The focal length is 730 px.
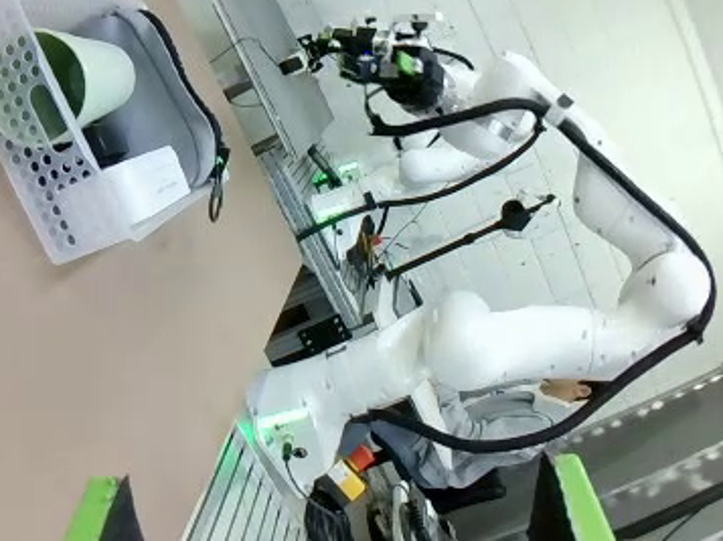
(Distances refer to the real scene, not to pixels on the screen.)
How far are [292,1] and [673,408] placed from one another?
101.05 inches

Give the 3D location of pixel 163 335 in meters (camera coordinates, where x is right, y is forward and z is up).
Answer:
(-0.177, 0.638, -0.059)

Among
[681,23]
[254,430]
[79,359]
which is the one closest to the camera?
[79,359]

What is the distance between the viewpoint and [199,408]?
651 mm

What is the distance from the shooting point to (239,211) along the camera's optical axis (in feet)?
3.264

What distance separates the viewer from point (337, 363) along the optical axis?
1085mm

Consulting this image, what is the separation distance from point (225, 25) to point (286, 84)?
37.2 cm

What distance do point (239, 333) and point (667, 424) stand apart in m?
2.960

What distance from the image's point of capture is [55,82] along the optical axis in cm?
45.6

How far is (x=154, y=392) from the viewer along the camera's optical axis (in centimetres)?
58.4

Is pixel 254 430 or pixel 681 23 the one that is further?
pixel 681 23

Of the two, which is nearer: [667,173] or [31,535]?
[31,535]

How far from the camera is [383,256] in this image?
2603 millimetres

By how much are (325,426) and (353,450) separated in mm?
194

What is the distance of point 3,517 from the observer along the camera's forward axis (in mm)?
360

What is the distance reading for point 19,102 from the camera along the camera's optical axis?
47.3 centimetres

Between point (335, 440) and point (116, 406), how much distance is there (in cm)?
67.7

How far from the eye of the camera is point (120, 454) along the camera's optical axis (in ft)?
1.642

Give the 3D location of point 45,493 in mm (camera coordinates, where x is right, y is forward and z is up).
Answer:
(-189, 403, -137)

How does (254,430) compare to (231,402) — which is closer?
(231,402)

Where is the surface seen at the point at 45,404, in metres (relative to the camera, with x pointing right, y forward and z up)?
(-0.203, 0.439, -0.088)

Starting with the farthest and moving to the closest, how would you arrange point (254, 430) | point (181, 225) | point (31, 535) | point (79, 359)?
point (254, 430)
point (181, 225)
point (79, 359)
point (31, 535)

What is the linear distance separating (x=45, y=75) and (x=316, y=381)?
28.07 inches
